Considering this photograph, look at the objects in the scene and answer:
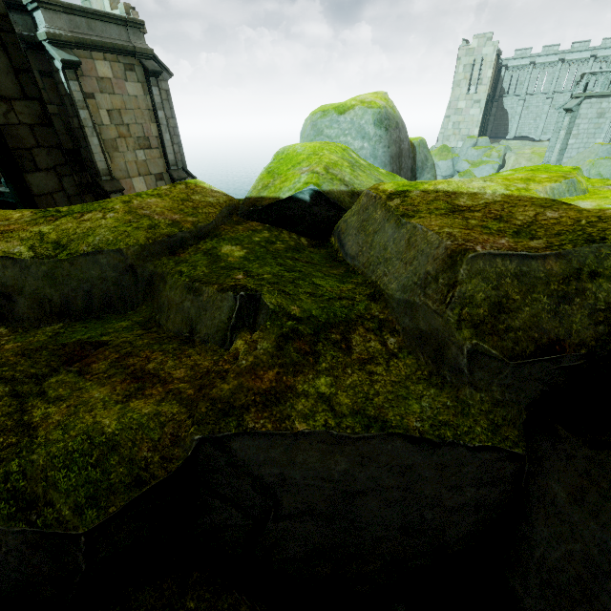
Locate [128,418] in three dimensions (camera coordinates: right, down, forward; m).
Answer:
(-0.86, 0.55, 1.48)

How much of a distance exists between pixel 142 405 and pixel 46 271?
1769 millimetres

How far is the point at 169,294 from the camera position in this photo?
255 cm

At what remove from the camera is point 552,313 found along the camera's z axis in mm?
1493

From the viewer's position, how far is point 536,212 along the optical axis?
6.03 ft

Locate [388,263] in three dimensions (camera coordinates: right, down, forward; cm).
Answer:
(58, -30, 215)

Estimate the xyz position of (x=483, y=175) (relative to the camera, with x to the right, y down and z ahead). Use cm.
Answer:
(2457, -1798, 4216)

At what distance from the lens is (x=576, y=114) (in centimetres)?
2338

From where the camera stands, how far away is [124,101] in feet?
46.2

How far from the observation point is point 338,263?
9.29 ft

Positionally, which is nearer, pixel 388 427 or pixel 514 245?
pixel 388 427

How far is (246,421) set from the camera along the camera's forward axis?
1.47m

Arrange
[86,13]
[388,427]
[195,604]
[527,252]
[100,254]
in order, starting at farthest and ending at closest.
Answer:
[86,13] > [100,254] > [195,604] > [527,252] > [388,427]

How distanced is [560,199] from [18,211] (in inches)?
189

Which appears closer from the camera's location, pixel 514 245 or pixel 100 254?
pixel 514 245

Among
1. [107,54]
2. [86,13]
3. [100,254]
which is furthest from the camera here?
[107,54]

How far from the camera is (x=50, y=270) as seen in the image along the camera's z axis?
251 cm

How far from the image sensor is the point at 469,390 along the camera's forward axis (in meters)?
1.53

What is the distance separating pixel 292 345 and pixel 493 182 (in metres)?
1.94

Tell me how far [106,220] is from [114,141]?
14892mm

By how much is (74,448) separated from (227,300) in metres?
1.11

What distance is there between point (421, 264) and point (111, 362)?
205 centimetres

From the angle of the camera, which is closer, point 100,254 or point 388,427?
point 388,427
